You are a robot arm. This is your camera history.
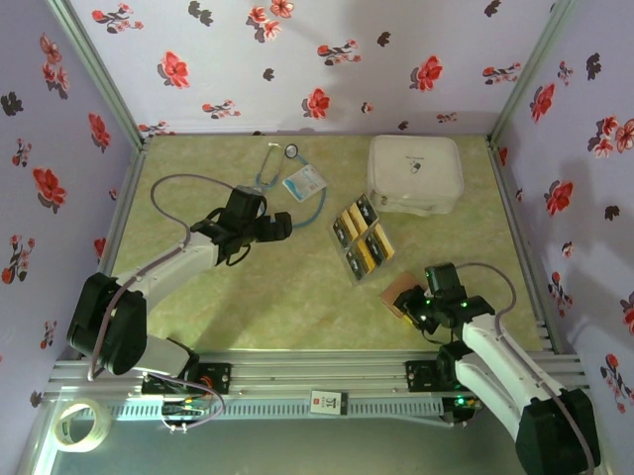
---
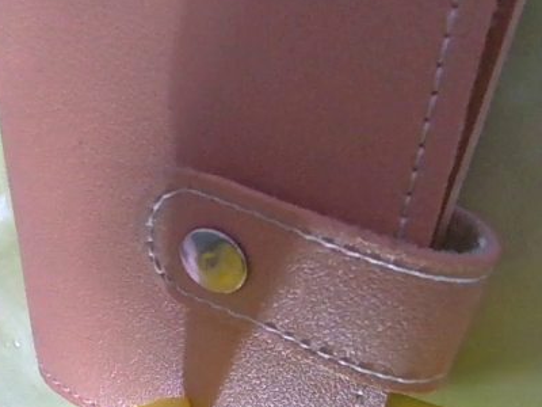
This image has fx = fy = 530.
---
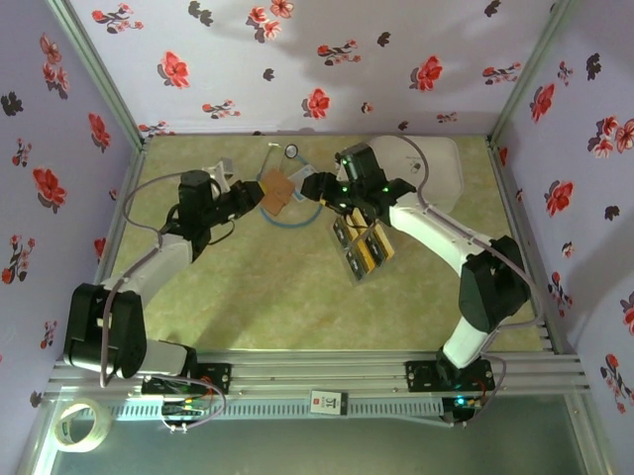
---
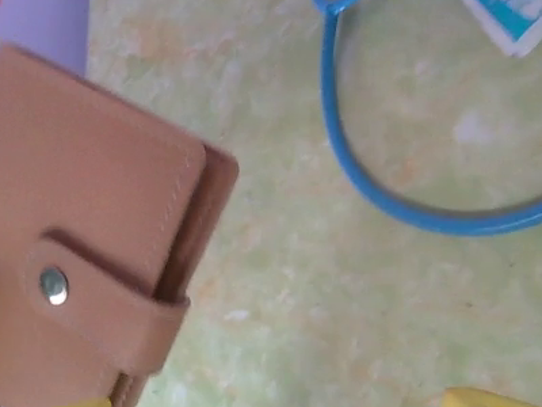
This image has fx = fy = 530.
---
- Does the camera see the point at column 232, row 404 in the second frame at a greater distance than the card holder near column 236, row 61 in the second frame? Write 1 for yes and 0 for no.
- 1
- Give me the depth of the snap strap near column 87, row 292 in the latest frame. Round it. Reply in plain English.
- The distance between the lens and the snap strap near column 87, row 292 in the latest frame is 14 centimetres.
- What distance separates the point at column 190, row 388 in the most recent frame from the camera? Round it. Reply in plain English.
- The camera depth at the point at column 190, row 388 in the most recent frame is 44 centimetres.
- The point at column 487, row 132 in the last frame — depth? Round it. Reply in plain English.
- Looking through the camera, the point at column 487, row 132 in the last frame is about 26 centimetres away.
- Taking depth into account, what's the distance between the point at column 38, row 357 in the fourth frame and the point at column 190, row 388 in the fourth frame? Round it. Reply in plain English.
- Straight-line distance, the point at column 38, row 357 in the fourth frame to the point at column 190, row 388 in the fourth frame: 31 centimetres.
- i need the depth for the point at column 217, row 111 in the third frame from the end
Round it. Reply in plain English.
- Relative to the camera, the point at column 217, row 111 in the third frame from the end sits at a depth of 7 centimetres.
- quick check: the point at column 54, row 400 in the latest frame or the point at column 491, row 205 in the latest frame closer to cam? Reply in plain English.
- Weighing the point at column 54, row 400 in the latest frame against the point at column 491, row 205 in the latest frame for camera distance, the nearer is the point at column 54, row 400 in the latest frame.
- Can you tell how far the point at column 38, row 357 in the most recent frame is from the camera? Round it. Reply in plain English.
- From where the picture was taken, the point at column 38, row 357 in the most recent frame is about 15 centimetres away.
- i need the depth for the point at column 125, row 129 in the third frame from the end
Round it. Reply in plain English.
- Seen from the camera, the point at column 125, row 129 in the third frame from the end lies at a depth of 8 centimetres.
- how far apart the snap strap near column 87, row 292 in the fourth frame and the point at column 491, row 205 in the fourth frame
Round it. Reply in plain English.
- A straight line from the snap strap near column 87, row 292 in the fourth frame to the point at column 491, row 205 in the fourth frame would be 20 centimetres long.
